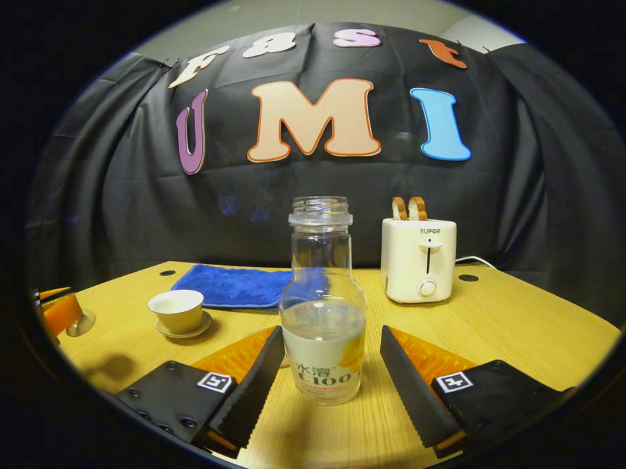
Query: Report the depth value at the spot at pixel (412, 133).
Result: It's 41.7 cm away.
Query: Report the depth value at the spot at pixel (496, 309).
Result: It's 23.5 cm away.
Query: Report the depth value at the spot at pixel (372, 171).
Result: It's 46.6 cm away.
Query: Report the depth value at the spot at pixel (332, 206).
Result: It's 11.5 cm away.
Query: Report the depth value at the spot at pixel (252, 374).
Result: It's 7.0 cm away.
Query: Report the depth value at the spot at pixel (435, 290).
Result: It's 30.4 cm away.
